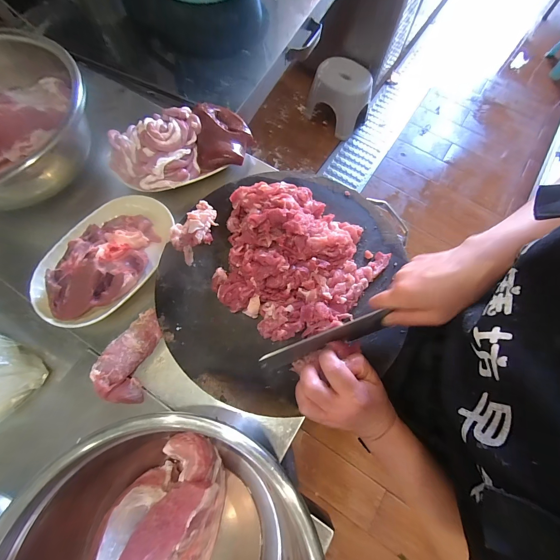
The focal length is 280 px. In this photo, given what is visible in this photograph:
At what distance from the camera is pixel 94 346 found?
40.1 centimetres

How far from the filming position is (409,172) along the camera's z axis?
142.5 cm

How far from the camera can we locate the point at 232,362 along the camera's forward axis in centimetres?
35.0

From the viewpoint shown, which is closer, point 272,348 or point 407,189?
point 272,348

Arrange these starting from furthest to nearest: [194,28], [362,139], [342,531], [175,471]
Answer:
1. [362,139]
2. [342,531]
3. [194,28]
4. [175,471]

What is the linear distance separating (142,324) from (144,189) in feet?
0.68

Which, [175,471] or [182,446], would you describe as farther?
[175,471]

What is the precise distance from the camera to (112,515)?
0.28 m

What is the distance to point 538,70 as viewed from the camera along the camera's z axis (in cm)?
174.9

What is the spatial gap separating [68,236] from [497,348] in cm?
52.9

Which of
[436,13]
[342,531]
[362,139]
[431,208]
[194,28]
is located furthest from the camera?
[436,13]

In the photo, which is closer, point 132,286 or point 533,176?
point 132,286

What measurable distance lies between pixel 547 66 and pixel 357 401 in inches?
102.91

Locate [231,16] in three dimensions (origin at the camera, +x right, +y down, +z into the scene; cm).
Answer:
(-11.3, -62.2, 65.2)

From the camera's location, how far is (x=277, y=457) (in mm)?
351

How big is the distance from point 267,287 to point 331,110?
140.2 centimetres

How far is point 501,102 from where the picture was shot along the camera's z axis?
1.60 m

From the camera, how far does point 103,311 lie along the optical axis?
0.40 meters

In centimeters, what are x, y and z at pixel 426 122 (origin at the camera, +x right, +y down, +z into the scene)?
(83.4, -89.9, 156.6)

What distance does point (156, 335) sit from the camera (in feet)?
1.29

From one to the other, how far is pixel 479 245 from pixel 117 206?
0.49m

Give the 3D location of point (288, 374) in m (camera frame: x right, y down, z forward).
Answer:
(0.011, 0.116, 0.344)

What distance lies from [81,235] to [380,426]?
487 mm
